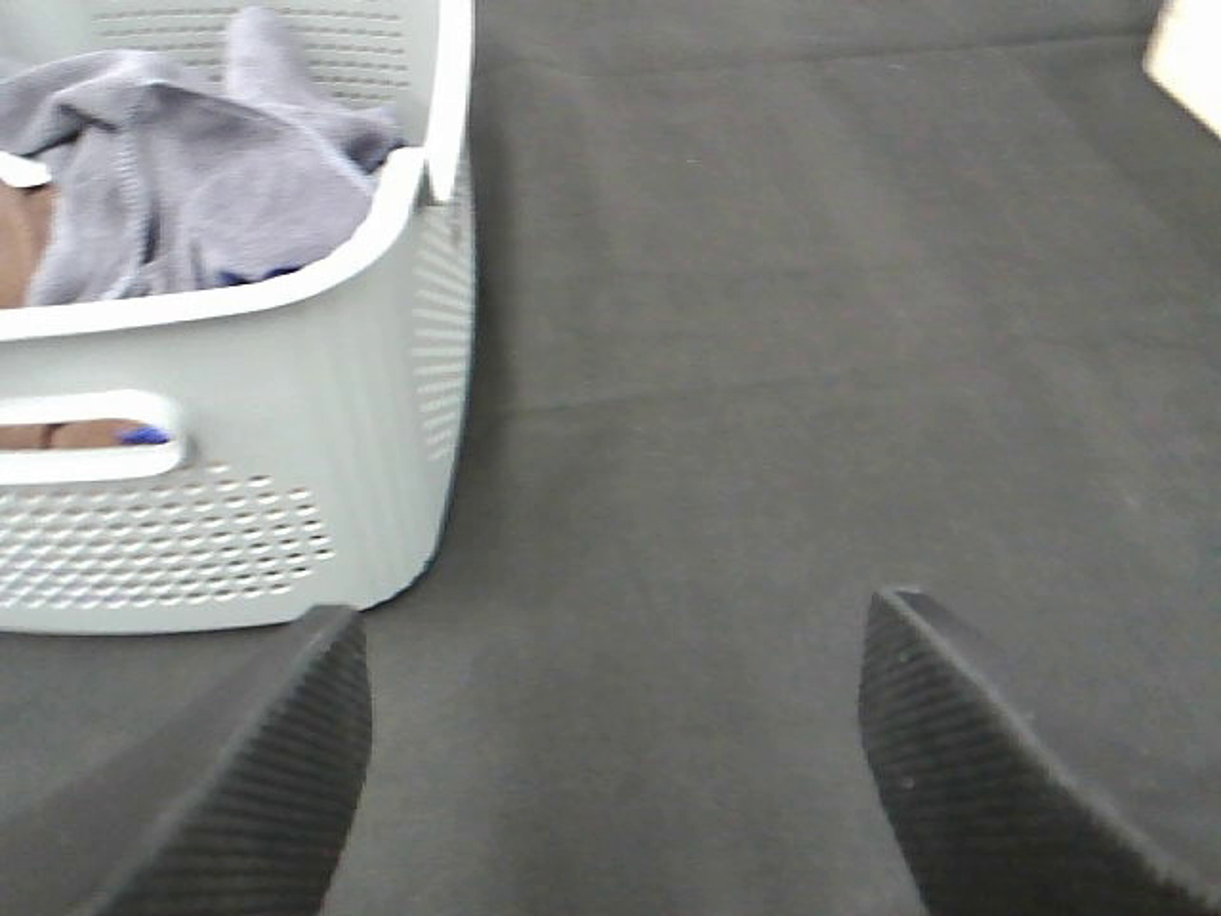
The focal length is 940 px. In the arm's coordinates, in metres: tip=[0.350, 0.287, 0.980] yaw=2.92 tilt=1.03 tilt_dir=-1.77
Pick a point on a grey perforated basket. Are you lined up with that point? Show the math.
Grey perforated basket: at (285, 439)
Spot straight below the gripper: below the picture
Gap right in the picture ~ -0.101 m
Gap up in the picture ~ 0.128 m
Picture right, in the arm's axes = (cos(yaw), sin(yaw)) = (cos(2.92), sin(2.92)) = (-0.976, 0.220)
Picture up, in the arm's axes = (-sin(yaw), cos(yaw)) = (-0.220, -0.976)
Move = gap right * picture right + gap up * picture up = -0.101 * (-0.976, 0.220) + 0.128 * (-0.220, -0.976) = (0.070, -0.147) m
New position = tip + move = (0.350, 0.287) + (0.070, -0.147) = (0.420, 0.140) m
Length of the move = sqrt(0.070**2 + (-0.147)**2) = 0.163 m
Lined up (within 0.02 m)? 0.163 >= 0.02, so no
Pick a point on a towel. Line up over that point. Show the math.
Towel: at (191, 174)
Spot straight below the gripper: below the picture
Gap right in the picture ~ -0.191 m
Gap up in the picture ~ 0.307 m
Picture right, in the arm's axes = (cos(yaw), sin(yaw)) = (cos(2.92), sin(2.92)) = (-0.976, 0.220)
Picture up, in the arm's axes = (-sin(yaw), cos(yaw)) = (-0.220, -0.976)
Move = gap right * picture right + gap up * picture up = -0.191 * (-0.976, 0.220) + 0.307 * (-0.220, -0.976) = (0.119, -0.342) m
New position = tip + move = (0.350, 0.287) + (0.119, -0.342) = (0.469, -0.055) m
Length of the move = sqrt(0.119**2 + (-0.342)**2) = 0.362 m
Lined up before the move (within 0.02 m)? 0.362 >= 0.02, so no
